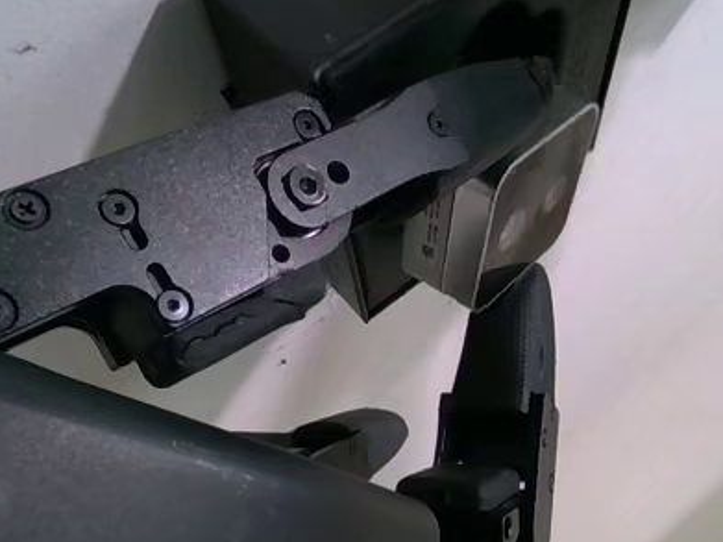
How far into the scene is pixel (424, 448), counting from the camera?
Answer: About 41.1cm.
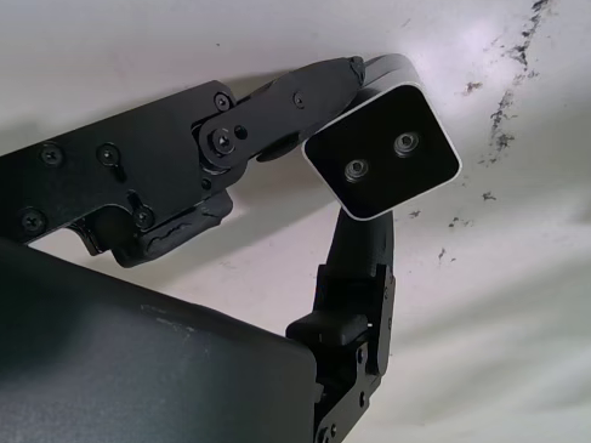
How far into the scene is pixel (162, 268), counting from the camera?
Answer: About 25.4cm.
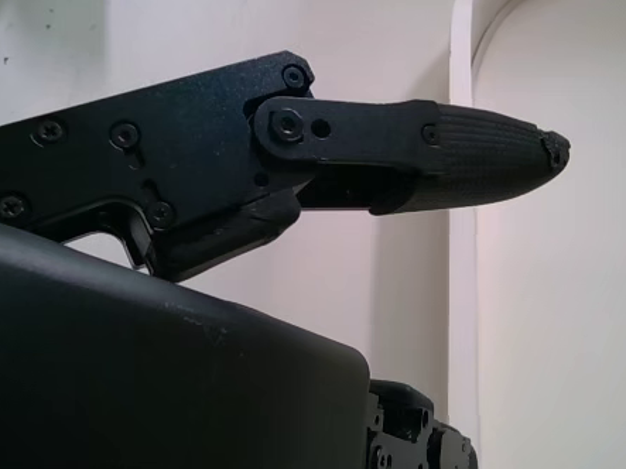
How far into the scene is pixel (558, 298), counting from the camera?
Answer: About 88.7cm.
